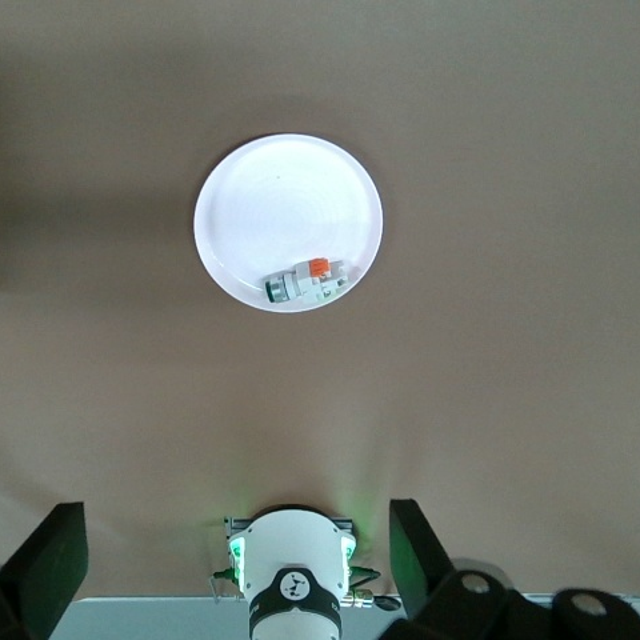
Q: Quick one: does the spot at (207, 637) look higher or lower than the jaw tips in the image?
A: lower
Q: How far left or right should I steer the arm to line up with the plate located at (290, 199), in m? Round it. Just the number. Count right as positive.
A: 0.03
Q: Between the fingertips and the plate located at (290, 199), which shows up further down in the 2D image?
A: the fingertips
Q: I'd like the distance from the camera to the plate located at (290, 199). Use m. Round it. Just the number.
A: 0.51
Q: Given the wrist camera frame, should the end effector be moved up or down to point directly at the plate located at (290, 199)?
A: up
